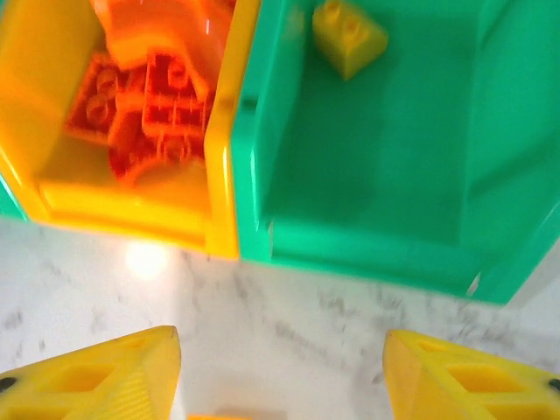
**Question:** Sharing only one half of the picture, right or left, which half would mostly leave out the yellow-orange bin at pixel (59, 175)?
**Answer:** right

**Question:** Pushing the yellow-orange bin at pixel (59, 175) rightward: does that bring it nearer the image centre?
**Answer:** yes

